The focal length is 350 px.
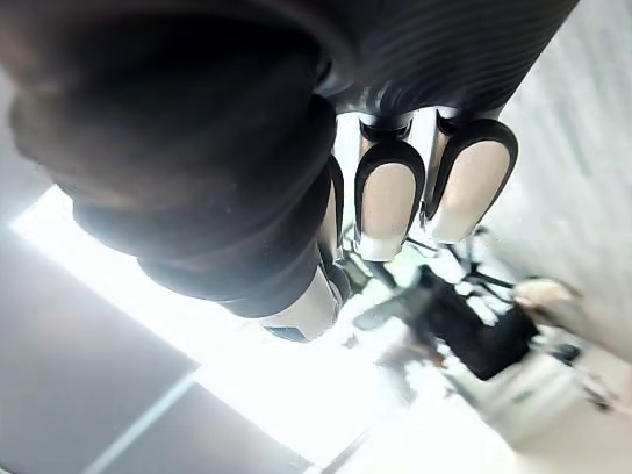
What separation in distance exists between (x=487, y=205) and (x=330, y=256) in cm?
4.9

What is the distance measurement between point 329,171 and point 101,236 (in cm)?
4.6

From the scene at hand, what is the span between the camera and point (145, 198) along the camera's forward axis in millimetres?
57

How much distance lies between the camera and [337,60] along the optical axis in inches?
2.57

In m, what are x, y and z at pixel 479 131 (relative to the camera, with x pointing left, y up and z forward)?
(-0.041, 0.026, 0.086)

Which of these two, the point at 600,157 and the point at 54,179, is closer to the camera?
the point at 54,179

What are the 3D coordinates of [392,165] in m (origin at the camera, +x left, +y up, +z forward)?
(-0.020, 0.019, 0.091)

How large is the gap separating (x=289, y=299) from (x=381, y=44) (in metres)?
0.06

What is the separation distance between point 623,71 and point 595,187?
42.3cm

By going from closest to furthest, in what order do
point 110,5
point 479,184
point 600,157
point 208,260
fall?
1. point 110,5
2. point 208,260
3. point 479,184
4. point 600,157

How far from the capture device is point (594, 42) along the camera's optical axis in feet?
2.47

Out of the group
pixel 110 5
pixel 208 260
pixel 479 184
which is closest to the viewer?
pixel 110 5

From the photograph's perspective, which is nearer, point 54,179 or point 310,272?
point 54,179

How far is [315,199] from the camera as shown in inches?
3.01

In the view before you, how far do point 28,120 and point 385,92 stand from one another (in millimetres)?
65

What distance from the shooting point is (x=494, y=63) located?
0.242 feet

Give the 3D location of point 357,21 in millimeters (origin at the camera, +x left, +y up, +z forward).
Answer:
(-7, 37, 60)

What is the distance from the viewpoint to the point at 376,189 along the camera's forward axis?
3.79 inches

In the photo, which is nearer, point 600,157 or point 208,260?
point 208,260

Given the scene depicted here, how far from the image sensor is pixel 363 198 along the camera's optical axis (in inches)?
3.88

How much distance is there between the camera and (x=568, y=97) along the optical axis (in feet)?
2.96

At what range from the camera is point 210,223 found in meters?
0.06
